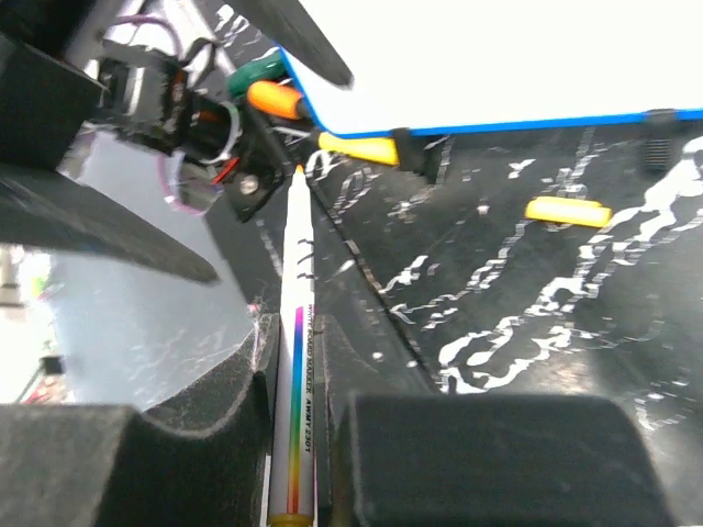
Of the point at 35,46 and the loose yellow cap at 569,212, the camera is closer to the point at 35,46.
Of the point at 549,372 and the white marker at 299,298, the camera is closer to the white marker at 299,298.
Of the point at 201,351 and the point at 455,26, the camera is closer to the point at 455,26.
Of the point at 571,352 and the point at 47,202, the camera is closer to the point at 47,202.
